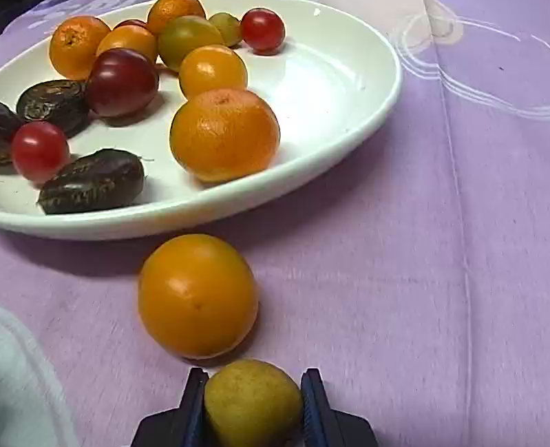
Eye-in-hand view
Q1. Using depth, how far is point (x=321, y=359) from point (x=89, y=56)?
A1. 22.9 centimetres.

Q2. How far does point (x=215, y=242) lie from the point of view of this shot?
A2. 12.8 centimetres.

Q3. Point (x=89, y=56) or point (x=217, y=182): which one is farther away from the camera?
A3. Point (x=89, y=56).

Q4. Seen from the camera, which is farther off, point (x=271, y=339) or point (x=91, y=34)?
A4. Point (x=91, y=34).

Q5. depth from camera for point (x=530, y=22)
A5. 31.3 centimetres.

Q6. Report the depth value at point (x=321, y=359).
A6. 12.9 centimetres.

